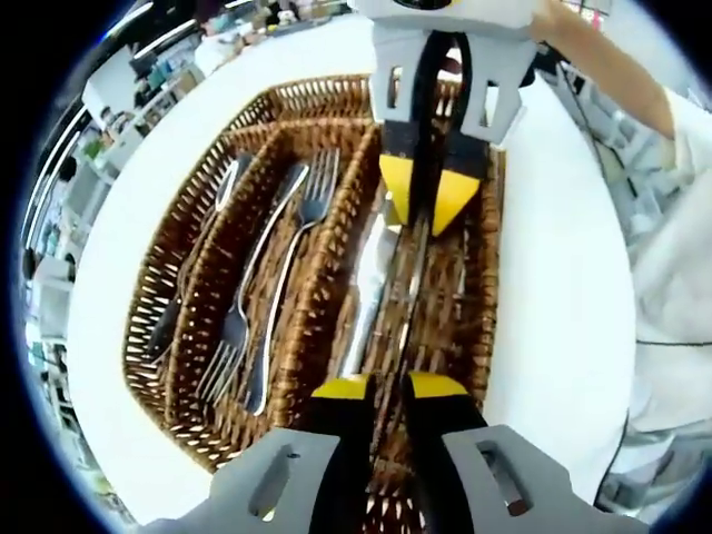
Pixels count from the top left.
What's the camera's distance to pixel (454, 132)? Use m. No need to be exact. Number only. 0.10
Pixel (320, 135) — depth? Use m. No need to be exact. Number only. 0.16
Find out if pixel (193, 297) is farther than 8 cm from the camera yes
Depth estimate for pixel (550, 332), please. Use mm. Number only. 133
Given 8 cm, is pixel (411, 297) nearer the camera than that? no
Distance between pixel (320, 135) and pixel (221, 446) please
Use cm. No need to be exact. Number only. 25
